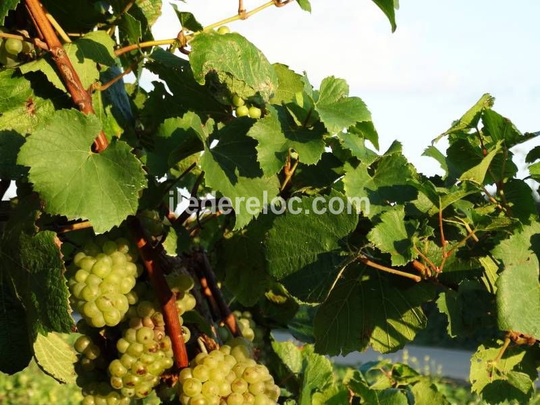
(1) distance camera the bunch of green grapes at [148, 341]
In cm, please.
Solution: 93.1 centimeters.
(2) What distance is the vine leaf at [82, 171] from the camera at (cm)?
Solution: 87.3 centimeters.
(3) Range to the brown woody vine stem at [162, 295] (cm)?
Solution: 94.2 centimeters.
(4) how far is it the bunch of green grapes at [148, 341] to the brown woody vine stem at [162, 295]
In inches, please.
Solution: 1.7 inches.
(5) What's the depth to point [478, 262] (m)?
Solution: 0.920 meters.
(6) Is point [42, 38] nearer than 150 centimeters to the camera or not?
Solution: Yes.
